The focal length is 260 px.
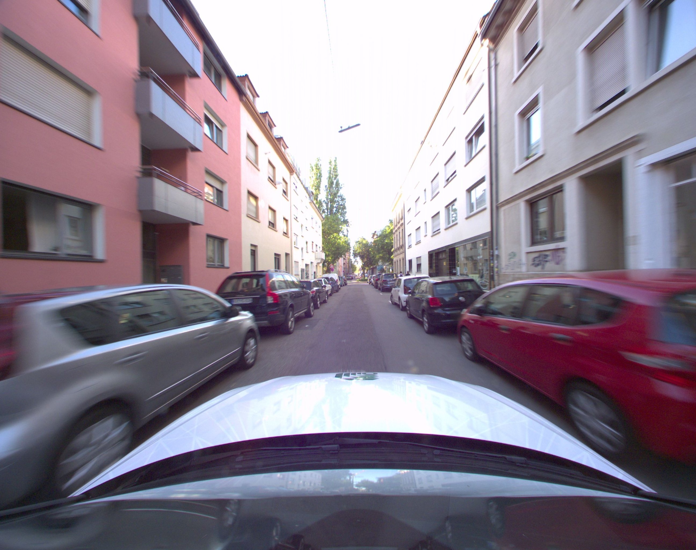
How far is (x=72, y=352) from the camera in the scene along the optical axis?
1818 millimetres

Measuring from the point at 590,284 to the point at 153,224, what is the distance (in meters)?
12.1

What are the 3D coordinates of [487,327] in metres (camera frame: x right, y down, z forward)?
(2.06, 0.82, 4.00)

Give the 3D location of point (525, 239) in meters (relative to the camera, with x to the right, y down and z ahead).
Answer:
(5.86, -1.14, 8.87)

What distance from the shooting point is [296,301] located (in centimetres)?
778

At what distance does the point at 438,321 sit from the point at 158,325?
5.65 meters

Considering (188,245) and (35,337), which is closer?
(35,337)

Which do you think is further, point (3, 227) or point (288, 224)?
point (288, 224)

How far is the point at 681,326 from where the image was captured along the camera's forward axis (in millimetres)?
2104

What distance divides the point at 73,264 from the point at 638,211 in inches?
470

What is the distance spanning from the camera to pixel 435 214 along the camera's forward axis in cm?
1933

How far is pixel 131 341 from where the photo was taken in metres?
2.29

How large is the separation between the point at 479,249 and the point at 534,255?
3662 millimetres

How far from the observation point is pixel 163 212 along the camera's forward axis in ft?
25.5

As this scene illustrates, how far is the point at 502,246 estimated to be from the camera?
10.2m

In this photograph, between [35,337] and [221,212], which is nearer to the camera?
[35,337]

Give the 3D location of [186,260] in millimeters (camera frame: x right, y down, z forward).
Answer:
(-6176, -492, 9645)

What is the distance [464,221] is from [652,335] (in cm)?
1283

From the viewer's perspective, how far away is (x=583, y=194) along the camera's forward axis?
22.1 ft

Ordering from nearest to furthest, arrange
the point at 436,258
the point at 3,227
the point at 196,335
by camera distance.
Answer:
the point at 196,335 → the point at 3,227 → the point at 436,258

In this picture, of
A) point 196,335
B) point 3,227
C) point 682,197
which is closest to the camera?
point 196,335

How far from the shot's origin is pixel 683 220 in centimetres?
532

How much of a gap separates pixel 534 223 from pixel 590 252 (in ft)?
7.59
